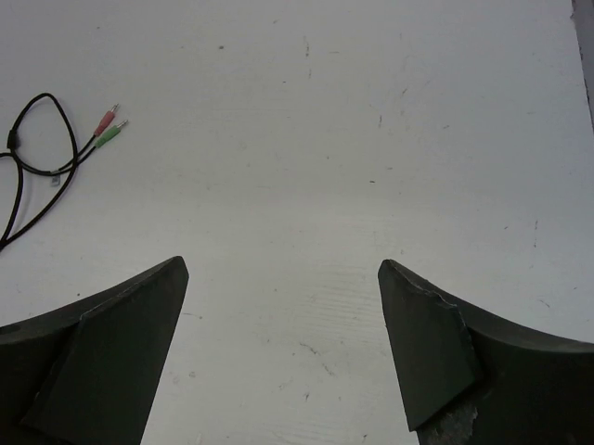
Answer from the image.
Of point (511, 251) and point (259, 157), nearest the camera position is point (511, 251).
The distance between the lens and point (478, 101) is 354 millimeters.
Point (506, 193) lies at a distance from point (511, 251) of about 54 millimeters.
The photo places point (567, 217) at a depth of 299 millimeters.
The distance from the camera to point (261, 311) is 320 millimeters.
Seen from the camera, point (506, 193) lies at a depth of 316 millimeters.
